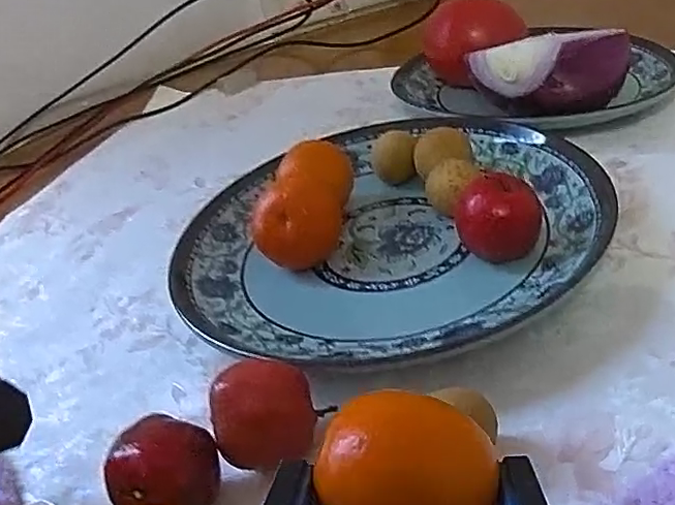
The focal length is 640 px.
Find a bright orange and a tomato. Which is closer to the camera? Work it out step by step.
Bright orange: pixel (295, 227), depth ≈ 23.0 cm
Tomato: pixel (472, 22), depth ≈ 34.8 cm
Comparison: 23.0 < 34.8
Closer to the camera: bright orange
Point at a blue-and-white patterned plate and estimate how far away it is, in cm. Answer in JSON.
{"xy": [404, 292], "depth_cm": 22.5}
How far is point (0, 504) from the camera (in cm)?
16.4
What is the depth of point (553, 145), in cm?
26.8
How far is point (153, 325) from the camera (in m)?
0.24
